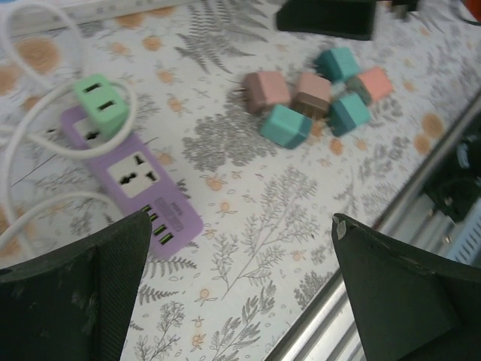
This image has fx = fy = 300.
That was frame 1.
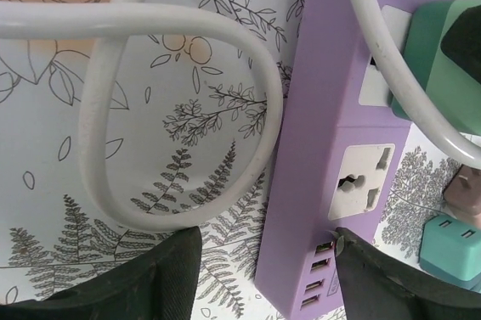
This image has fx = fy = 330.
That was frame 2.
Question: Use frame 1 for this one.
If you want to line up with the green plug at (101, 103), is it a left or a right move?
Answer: Left

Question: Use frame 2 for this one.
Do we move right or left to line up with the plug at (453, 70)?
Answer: Right

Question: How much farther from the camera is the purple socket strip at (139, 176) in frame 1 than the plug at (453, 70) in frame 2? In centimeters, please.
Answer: 15.4 centimeters

